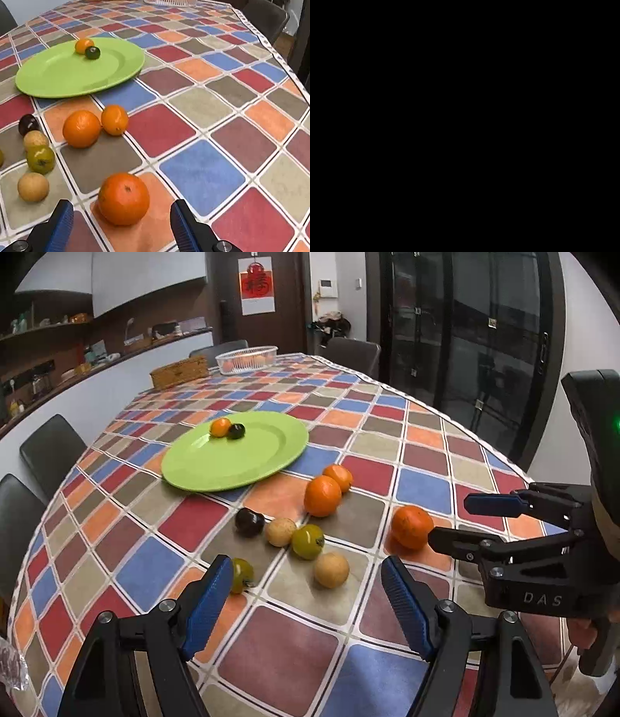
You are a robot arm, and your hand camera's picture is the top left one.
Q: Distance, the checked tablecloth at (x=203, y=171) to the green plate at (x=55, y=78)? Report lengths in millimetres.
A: ~264 mm
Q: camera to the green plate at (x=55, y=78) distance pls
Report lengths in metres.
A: Looks like 0.319 m.
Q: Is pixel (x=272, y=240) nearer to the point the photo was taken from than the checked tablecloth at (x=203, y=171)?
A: Yes.
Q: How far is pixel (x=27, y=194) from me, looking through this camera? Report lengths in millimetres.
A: 155 mm, roughly.
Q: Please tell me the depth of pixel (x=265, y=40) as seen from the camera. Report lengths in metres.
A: Roughly 0.545 m from the viewpoint.
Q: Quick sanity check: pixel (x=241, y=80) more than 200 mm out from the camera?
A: Yes.
